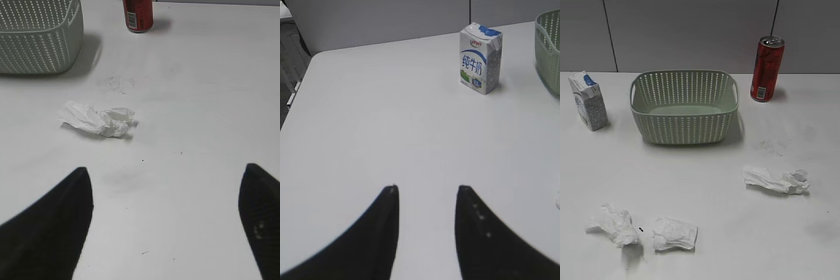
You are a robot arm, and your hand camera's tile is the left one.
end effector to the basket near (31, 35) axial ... 33 cm
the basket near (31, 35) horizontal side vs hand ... Left
